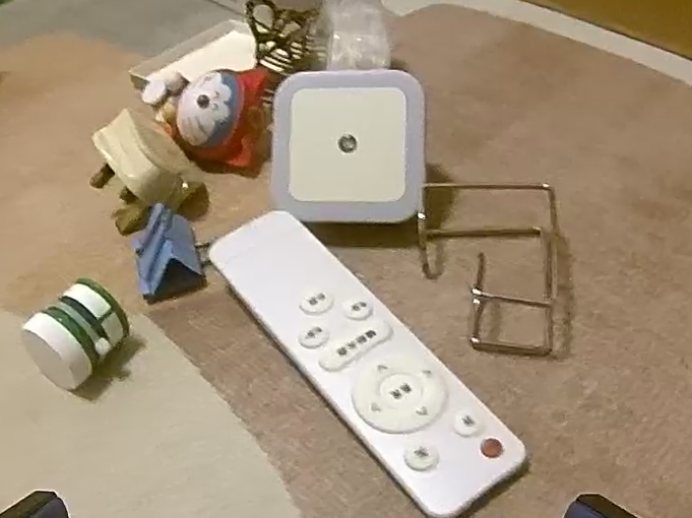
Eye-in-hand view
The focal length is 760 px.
Operator: Edge to edge, how wide is the white remote @ (368,362) in cm?
Robot: About 3.8 cm across.
Operator: Edge to edge, how wide is the blue binder clip @ (168,255) in cm?
Robot: About 2.8 cm across.
Operator: What gripper opening do I need for the white-green jar @ (73,332) in cm?
Robot: 3.9 cm, roughly.
Operator: For my depth test, please say which of the white remote @ (368,362) and the cat figurine @ (214,115) is the farther object.
Robot: The cat figurine.
Operator: Give me the direct distance from the plug adapter @ (137,162) to the square night light @ (347,144). In cm, please.
Robot: About 9.4 cm apart.
Operator: Can you estimate how far the white remote @ (368,362) is from the plastic bag @ (351,21) in cm?
Robot: Straight line: 19.6 cm.
Operator: For the plastic bag @ (351,21) and the square night light @ (347,144), which is farther from the camera?
Robot: I think the plastic bag.
